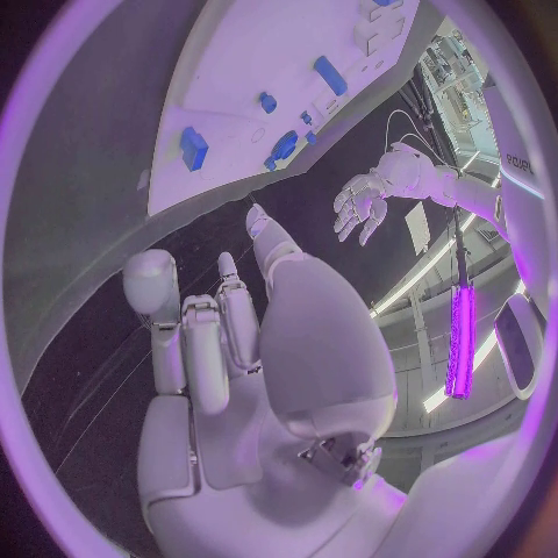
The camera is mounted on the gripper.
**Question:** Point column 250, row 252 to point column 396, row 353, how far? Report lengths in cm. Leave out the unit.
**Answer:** 320.8

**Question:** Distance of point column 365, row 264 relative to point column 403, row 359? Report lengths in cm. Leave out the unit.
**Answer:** 247.2

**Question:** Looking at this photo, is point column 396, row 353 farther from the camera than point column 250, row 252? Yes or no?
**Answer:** yes

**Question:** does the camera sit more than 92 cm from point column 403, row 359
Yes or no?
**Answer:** yes

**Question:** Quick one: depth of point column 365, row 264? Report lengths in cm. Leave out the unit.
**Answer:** 109.2

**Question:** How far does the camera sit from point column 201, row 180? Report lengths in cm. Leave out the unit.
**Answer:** 17.9

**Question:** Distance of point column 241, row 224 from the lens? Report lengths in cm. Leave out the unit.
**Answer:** 86.3

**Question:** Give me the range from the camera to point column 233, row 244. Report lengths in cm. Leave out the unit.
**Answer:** 83.3

